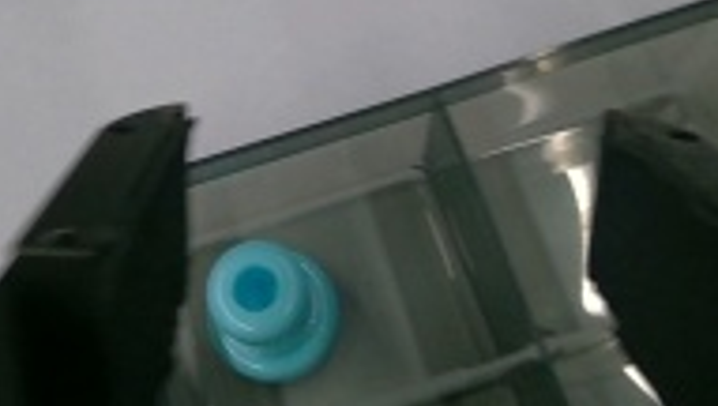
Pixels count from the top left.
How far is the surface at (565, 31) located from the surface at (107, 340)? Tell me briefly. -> Just about 16.0 cm.
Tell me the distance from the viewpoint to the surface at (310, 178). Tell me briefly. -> It's 17.0 cm away.
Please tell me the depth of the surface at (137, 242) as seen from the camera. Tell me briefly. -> It's 7.5 cm away.
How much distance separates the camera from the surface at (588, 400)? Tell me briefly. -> That's 17.5 cm.
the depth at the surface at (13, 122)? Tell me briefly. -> The surface at (13, 122) sits about 19.8 cm away.
